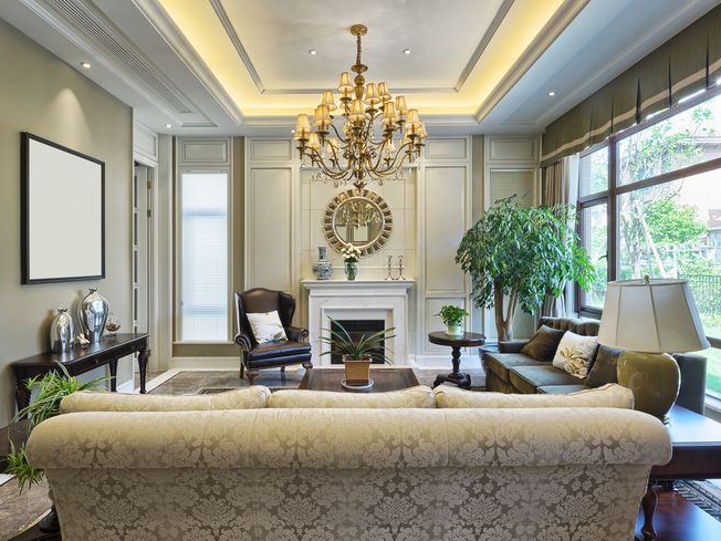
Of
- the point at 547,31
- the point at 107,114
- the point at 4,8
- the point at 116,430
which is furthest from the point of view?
the point at 107,114

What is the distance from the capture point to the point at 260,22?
3.52 metres

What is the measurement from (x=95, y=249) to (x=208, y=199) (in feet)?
5.92

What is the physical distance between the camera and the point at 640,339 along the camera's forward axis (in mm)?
1860

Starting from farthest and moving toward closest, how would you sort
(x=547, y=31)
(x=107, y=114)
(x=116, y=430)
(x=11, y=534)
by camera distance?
(x=107, y=114) > (x=547, y=31) > (x=11, y=534) > (x=116, y=430)

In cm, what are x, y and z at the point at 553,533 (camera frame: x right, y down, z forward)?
(60, 82, 136)

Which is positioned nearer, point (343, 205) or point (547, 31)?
point (547, 31)

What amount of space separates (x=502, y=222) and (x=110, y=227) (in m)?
3.93

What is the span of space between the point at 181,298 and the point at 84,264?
1.79m

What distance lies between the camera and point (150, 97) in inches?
168

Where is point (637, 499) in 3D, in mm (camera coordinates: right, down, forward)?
(868, 718, 1367)

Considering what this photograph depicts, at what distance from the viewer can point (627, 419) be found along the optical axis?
131 cm

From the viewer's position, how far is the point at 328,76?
4.59 m

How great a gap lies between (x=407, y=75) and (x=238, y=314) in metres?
3.19

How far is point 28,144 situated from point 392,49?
3013 millimetres

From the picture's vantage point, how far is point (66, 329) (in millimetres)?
3260

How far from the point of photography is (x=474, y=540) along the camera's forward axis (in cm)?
135

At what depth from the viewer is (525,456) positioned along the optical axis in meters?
1.28

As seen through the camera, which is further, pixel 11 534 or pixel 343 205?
pixel 343 205

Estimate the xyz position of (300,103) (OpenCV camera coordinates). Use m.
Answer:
(-0.72, -2.00, 5.20)

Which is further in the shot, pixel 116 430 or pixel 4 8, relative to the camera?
pixel 4 8

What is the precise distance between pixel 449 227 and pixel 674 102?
2685 millimetres

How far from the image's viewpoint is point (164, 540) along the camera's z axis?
4.46 feet
